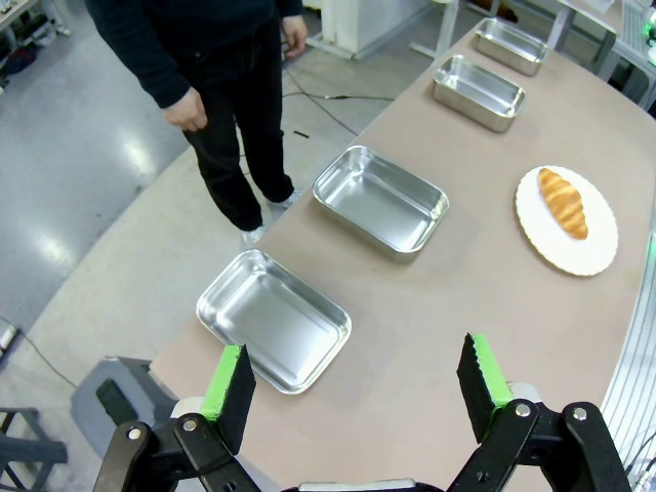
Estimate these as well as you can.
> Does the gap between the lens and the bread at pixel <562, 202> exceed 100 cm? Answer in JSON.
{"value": false}
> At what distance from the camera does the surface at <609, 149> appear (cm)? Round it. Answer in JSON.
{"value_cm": 65}
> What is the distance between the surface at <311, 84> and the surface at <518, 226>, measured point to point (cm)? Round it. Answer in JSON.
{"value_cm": 177}
